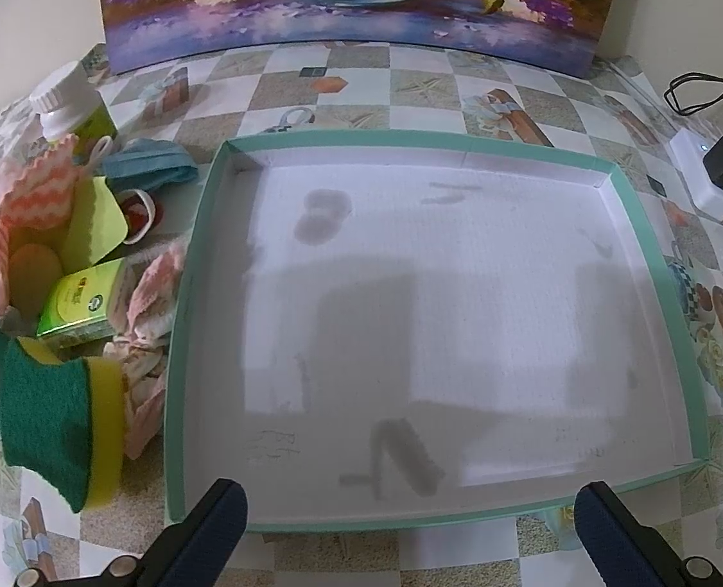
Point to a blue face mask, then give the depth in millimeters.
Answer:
(147,162), 233 millimeters

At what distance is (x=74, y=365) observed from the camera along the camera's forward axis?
0.14 metres

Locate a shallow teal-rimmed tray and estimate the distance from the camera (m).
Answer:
[189, 300], 0.192 m

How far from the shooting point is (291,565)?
0.15 meters

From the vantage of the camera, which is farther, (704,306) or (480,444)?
(704,306)

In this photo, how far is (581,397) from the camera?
7.48 inches

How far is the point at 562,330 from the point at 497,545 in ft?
0.42

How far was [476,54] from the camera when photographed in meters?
0.38

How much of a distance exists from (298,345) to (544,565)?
0.17 meters

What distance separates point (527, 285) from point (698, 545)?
0.699ft

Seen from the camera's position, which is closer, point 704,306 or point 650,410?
point 650,410

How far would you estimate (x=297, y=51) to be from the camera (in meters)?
0.37

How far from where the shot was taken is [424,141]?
25.3 cm

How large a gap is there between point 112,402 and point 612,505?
0.20 metres

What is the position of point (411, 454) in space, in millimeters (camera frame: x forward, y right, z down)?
(177, 23, 77)

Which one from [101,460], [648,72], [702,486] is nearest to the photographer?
[101,460]

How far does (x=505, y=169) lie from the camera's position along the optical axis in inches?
10.49

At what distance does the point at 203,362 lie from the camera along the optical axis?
19.6cm

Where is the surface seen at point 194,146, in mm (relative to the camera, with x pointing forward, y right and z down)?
(289, -137, -125)
